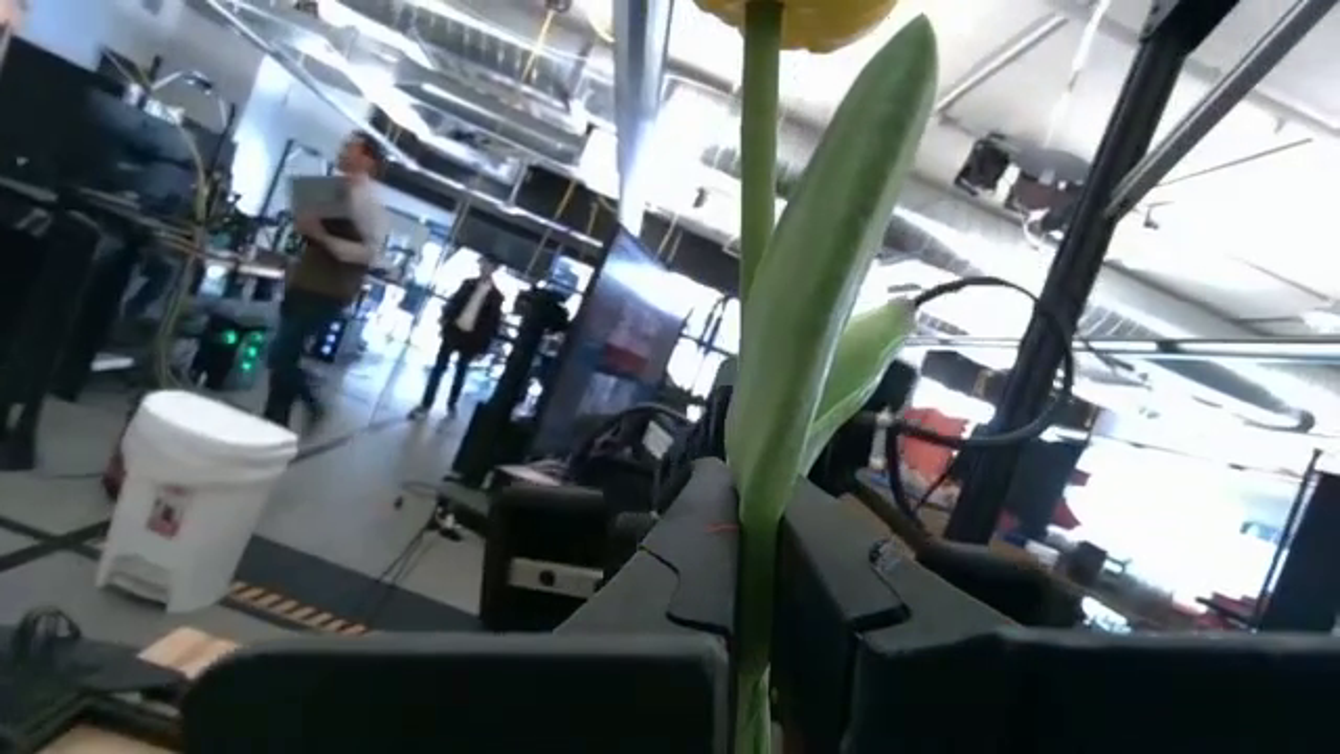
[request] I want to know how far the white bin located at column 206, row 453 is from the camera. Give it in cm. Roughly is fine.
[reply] That's 212 cm.
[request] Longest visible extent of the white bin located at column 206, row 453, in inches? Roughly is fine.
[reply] Somewhere around 26 in.
